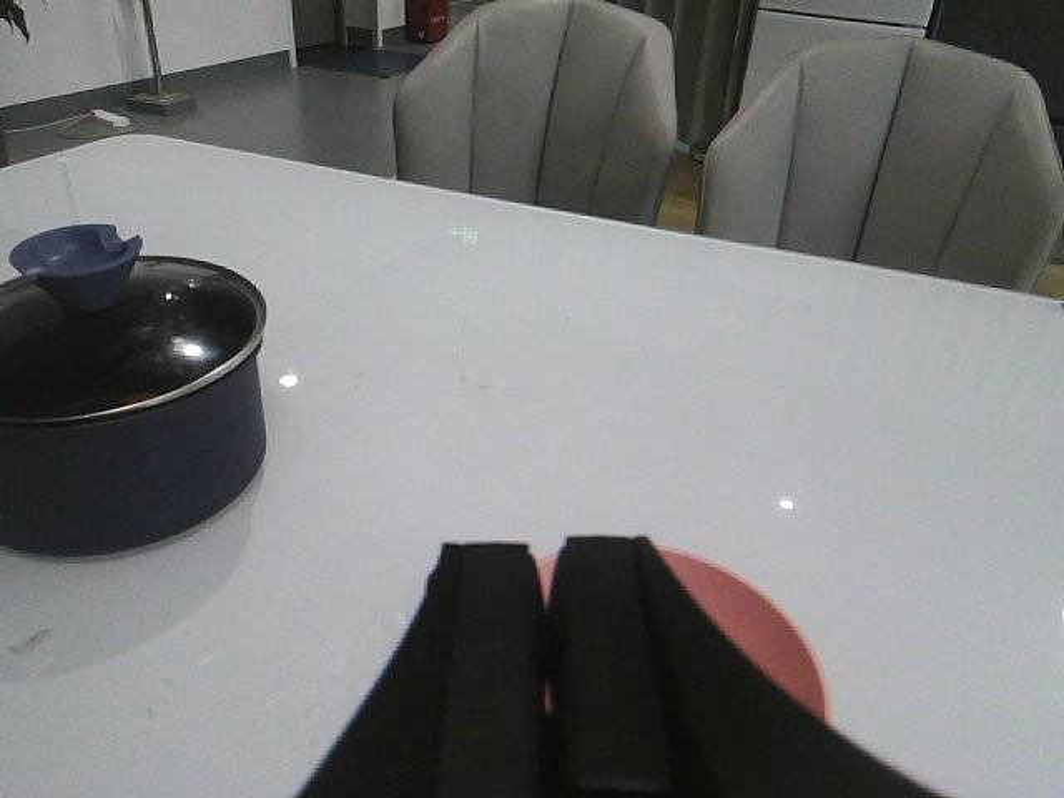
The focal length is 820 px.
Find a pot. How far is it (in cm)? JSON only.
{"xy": [135, 428], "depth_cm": 38.8}
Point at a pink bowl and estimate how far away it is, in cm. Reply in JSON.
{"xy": [758, 627], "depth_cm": 34.8}
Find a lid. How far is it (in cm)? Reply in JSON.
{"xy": [187, 323], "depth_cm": 44.9}
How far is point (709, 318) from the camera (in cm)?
71.7
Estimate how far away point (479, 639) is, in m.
0.09
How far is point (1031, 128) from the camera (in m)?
1.09
